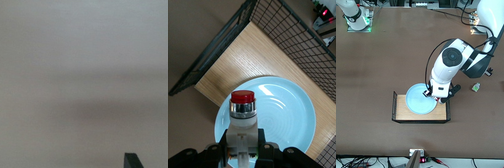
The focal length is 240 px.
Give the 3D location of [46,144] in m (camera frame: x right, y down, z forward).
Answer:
(-0.101, 0.160, 0.640)

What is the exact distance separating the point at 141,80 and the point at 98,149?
0.693 feet

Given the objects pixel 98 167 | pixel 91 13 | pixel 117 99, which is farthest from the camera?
pixel 98 167

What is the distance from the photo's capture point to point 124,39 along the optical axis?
1.843 feet

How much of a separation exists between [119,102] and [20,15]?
32.6 centimetres

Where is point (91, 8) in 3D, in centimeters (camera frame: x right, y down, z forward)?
(1.8, -17.7, 55.4)

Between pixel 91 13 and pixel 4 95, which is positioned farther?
pixel 4 95

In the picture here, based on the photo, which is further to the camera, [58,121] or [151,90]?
[58,121]

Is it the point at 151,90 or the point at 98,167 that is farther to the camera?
the point at 98,167

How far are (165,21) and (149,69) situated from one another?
0.375 feet

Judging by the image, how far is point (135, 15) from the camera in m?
0.548

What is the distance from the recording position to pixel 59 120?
0.622m

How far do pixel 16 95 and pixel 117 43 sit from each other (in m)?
0.290

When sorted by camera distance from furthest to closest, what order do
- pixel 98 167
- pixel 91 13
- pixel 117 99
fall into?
pixel 98 167 → pixel 117 99 → pixel 91 13

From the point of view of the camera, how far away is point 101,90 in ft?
1.946

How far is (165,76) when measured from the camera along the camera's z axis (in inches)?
22.44

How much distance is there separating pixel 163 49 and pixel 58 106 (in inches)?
11.43

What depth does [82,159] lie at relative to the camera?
2.093 ft

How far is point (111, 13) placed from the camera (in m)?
0.552

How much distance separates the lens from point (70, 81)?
1.957 ft

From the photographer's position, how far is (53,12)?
0.564m

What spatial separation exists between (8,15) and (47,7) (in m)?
0.101

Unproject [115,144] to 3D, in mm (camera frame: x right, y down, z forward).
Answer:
(79, 153, 619)
